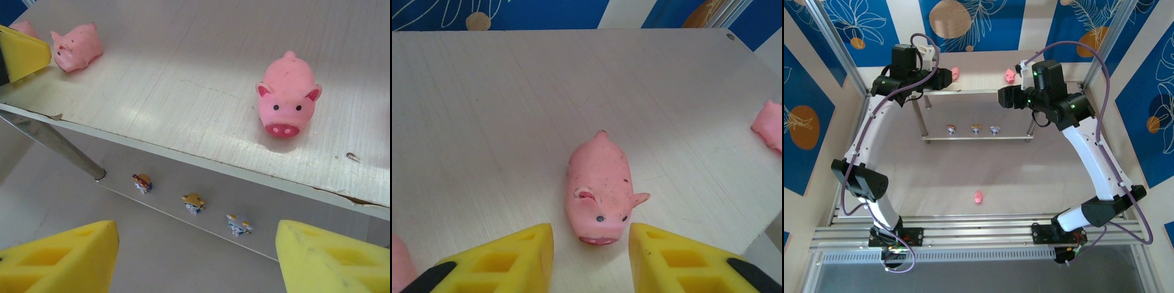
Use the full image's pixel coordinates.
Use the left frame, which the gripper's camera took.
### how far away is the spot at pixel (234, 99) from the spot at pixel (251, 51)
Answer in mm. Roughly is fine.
48

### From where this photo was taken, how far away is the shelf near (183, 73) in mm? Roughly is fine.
189

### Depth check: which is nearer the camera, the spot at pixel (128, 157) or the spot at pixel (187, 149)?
spot at pixel (187, 149)

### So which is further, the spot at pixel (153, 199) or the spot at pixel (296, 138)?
spot at pixel (153, 199)

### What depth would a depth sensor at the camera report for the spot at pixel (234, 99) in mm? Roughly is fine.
164

